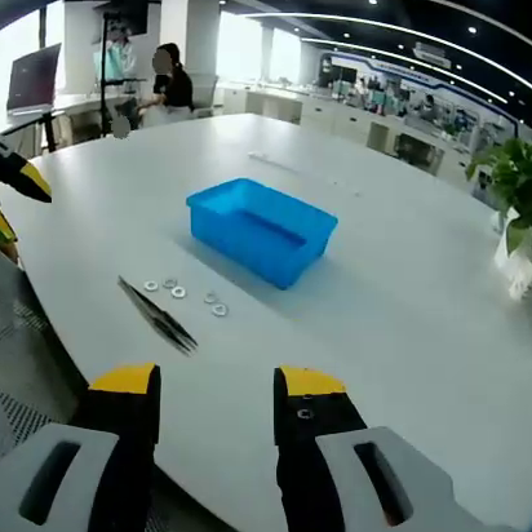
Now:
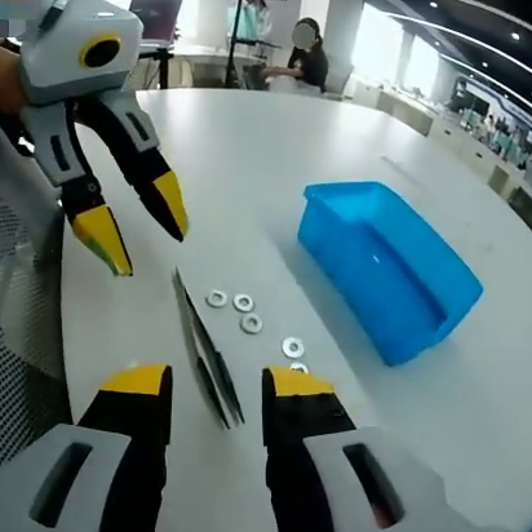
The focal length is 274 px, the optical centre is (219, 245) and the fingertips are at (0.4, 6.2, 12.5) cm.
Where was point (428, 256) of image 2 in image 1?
[291, 215]
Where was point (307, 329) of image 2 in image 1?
[216, 284]
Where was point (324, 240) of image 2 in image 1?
[209, 230]
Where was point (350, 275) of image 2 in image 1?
[235, 246]
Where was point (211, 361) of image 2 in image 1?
[162, 317]
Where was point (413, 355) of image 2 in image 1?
[296, 277]
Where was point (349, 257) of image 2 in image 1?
[230, 235]
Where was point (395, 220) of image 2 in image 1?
[262, 200]
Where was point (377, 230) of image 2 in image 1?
[248, 211]
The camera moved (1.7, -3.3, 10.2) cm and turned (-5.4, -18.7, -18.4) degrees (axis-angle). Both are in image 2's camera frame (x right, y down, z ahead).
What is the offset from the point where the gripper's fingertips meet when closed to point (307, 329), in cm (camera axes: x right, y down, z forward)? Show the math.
Match in image 1: (216, 284)
Lens distortion: too large to triangulate
Depth by eye: about 18.4 cm
Right of the camera: about 6.4 cm
Down from the camera: about 6.1 cm
Offset = (right, down, depth) - fingertips = (6.4, 6.1, 18.4) - (0.4, 6.2, 12.5) = (6.0, -0.1, 5.9) cm
Would closing now pinch that exact spot? no
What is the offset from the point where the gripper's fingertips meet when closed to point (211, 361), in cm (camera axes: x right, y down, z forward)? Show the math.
Match in image 1: (162, 317)
Lens distortion: small
Corrected for the turn = (162, 317) rotated by (5.4, 18.7, 18.4) degrees = (236, 282)
Disparity in y = 282 - 361 = -79 px
Pixels from centre = 282 - 245 = 37 px
Depth = (focal length * move down - pixels from centre * move ahead) / disparity = (274 * (-3.3) - 37 * 10.2) / (-79) = (-904.2 - 377.4) / (-79) = -1281.6 / (-79) = 16.2 cm
Right of the camera: about -0.5 cm
Down from the camera: about 7.3 cm
Offset = (right, down, depth) - fingertips = (-0.5, 7.3, 16.2) - (0.4, 6.2, 12.5) = (-0.9, 1.1, 3.7) cm
Would closing now pinch that exact spot? no
